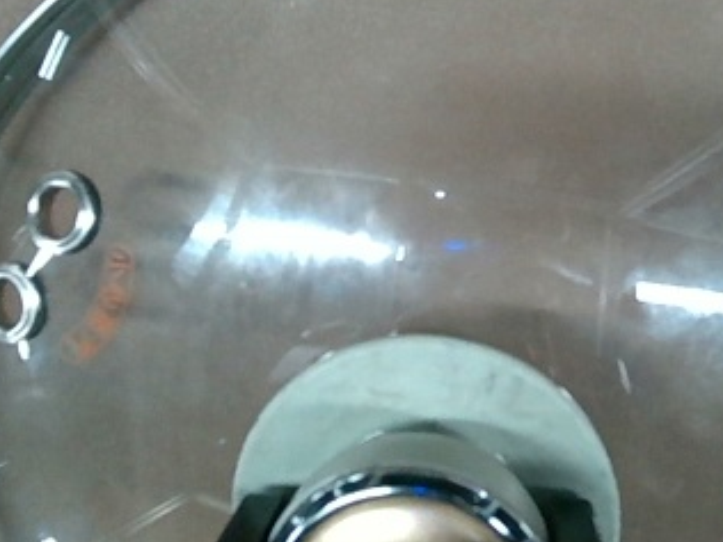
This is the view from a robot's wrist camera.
> From this vantage point, how far off is the lid @ (x=467, y=232)?
[a] 324 mm
[b] 181 mm
[c] 57 mm
[d] 101 mm
b
> Depth reading at the surface at (x=488, y=273)?
[a] 182 mm
[b] 84 mm
a
> Please give distance of the surface at (x=259, y=227) from the lid @ (x=467, y=232).
[a] 30 mm
[b] 44 mm
[c] 94 mm
[d] 64 mm
b
> dist the surface at (x=488, y=273) to the surface at (x=193, y=396)?
[a] 72 mm
[b] 43 mm
a
